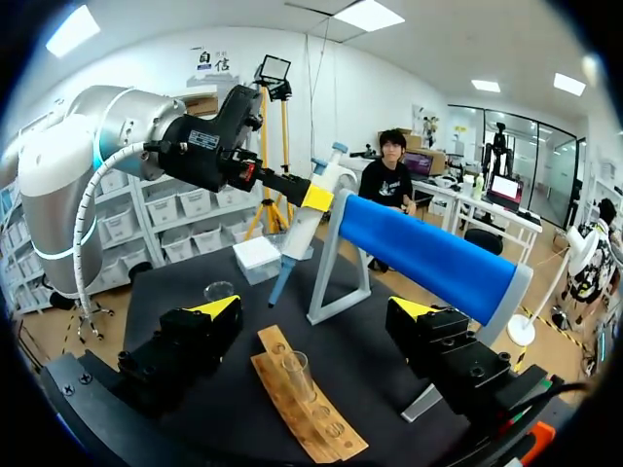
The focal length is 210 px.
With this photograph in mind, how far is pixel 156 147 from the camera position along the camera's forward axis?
128mm

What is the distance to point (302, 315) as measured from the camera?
0.425 metres

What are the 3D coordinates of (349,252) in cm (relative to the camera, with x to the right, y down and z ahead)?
(35.1, 25.8, 207.7)

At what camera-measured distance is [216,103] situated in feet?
4.936

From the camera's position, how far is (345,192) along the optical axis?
324 millimetres

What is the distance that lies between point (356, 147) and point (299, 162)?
1034 millimetres

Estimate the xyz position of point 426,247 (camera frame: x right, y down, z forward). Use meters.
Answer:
(0.126, 0.023, 0.208)

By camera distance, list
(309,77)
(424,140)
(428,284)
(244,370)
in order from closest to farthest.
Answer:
1. (428,284)
2. (244,370)
3. (309,77)
4. (424,140)

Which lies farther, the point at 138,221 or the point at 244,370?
the point at 138,221

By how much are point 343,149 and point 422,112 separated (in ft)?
15.431

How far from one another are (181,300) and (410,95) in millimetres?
4548

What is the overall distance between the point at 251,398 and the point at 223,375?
0.240 feet

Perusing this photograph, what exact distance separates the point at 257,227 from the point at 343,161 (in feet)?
4.157

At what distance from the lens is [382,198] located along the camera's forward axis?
159.1 cm

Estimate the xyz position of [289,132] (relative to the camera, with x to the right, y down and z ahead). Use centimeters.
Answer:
(-31.4, -113.8, 228.3)

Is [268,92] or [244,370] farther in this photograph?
[268,92]

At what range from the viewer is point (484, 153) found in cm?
348.3

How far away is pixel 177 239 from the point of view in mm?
1690

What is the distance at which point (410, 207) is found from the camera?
1468mm

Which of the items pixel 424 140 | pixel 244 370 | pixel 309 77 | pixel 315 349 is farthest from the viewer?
pixel 424 140

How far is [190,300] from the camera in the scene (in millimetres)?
448

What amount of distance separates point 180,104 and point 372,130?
335.5 cm
